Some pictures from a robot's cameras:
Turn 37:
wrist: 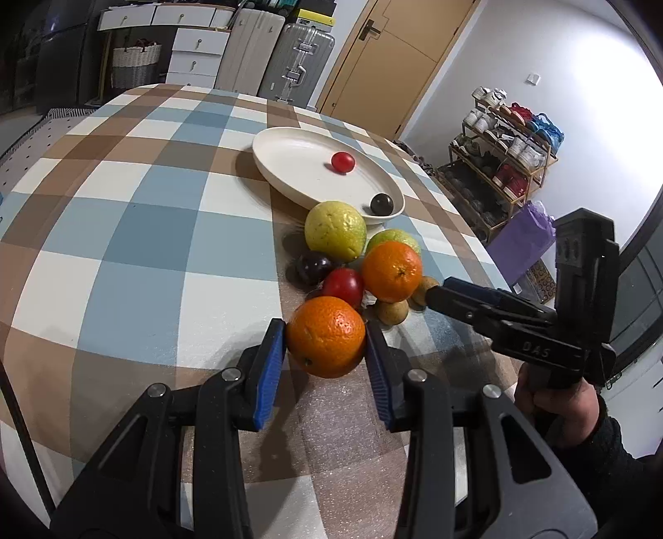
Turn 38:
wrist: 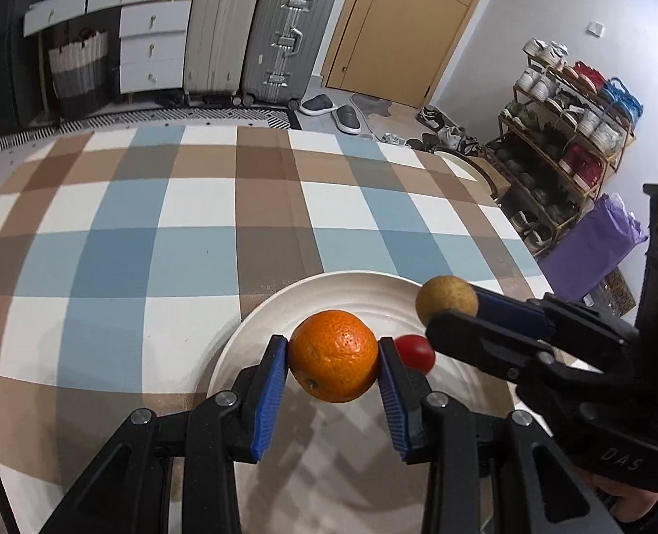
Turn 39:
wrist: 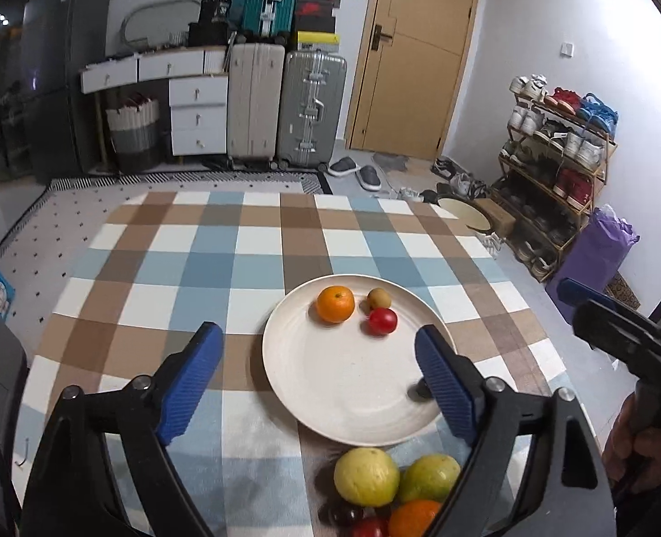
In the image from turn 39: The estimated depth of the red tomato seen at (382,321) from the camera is 28.9 cm.
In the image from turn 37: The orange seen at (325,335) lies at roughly 10.4 cm from the camera.
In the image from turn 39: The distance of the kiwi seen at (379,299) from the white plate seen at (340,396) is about 11.8 cm.
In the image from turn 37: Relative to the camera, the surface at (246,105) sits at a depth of 41.7 cm.
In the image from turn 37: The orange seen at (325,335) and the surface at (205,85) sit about 179.7 cm from each other.
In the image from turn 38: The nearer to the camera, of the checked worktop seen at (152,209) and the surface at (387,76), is the checked worktop seen at (152,209).
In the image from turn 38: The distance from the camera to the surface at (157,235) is 19.7 cm.
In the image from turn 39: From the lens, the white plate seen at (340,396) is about 24.1 cm away.
